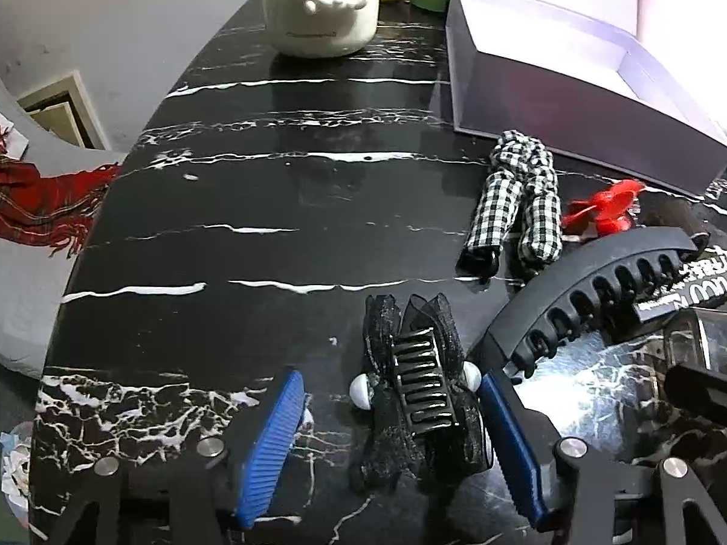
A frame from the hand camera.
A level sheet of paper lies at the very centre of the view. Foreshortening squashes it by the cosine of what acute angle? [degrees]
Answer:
33
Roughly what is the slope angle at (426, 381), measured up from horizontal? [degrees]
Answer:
7
